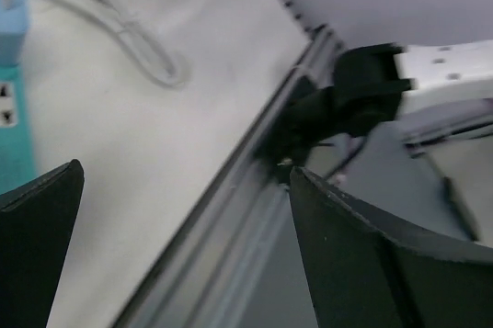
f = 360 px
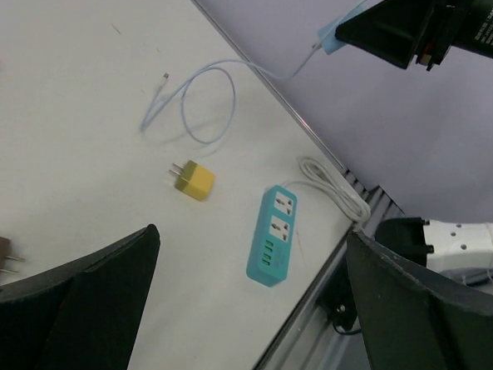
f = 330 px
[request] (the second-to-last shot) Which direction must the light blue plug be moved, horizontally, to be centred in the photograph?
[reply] Right.
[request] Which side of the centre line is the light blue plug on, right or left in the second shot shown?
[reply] Right.
